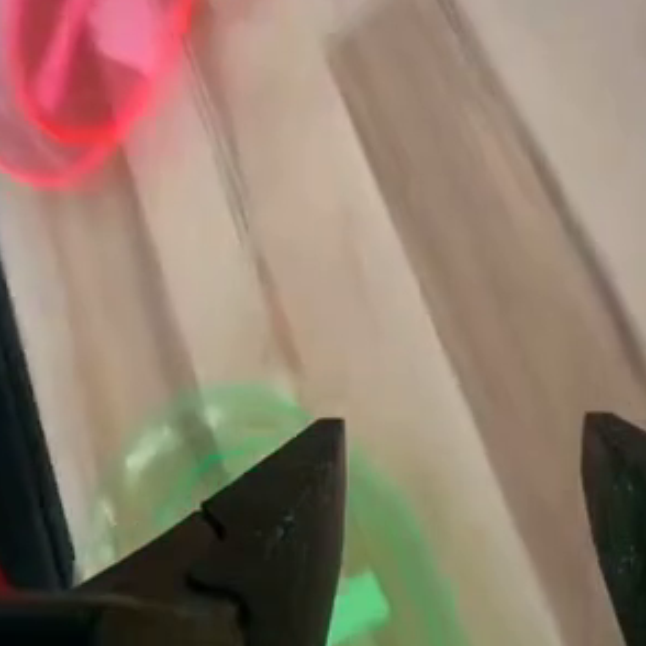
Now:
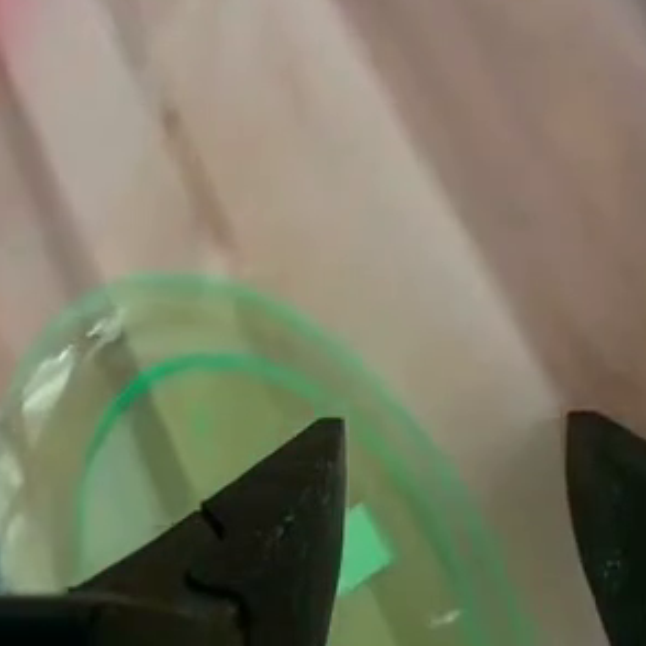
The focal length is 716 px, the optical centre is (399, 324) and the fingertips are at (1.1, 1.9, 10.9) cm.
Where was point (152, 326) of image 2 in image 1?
[234, 424]
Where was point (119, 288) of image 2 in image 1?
[210, 388]
